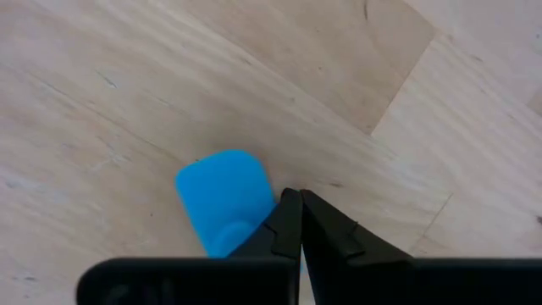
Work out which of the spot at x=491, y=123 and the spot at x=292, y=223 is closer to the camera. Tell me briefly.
The spot at x=292, y=223 is closer to the camera.
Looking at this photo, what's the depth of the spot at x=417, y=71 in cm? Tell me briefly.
Depth: 8.6 cm.
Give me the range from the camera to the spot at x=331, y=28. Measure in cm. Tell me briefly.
It's 9.2 cm away.
